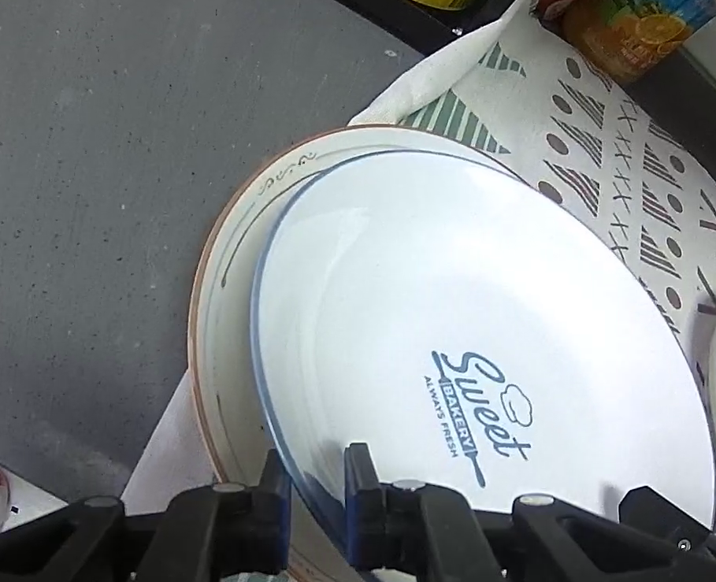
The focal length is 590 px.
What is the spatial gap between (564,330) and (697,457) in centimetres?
8.0

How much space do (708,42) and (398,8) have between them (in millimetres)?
327

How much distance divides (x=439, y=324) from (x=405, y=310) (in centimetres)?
1.4

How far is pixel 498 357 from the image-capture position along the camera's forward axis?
0.213 meters

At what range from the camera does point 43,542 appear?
7.4 cm

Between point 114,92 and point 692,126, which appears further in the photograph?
point 692,126

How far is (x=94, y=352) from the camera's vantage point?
0.186 metres

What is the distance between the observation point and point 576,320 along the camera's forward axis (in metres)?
0.230

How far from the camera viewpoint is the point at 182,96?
0.239 m

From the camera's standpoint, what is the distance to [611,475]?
20.6cm

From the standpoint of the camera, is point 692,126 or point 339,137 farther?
point 692,126

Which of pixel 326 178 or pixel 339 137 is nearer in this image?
pixel 326 178

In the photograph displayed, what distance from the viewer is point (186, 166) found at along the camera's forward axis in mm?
227

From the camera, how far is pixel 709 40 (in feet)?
1.388

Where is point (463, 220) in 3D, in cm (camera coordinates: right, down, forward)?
(4.1, -2.7, 22.2)

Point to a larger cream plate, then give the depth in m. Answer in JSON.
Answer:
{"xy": [224, 300], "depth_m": 0.174}

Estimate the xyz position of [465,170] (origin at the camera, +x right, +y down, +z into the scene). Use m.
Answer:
(0.042, -0.047, 0.221)

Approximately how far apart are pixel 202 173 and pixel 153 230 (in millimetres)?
34
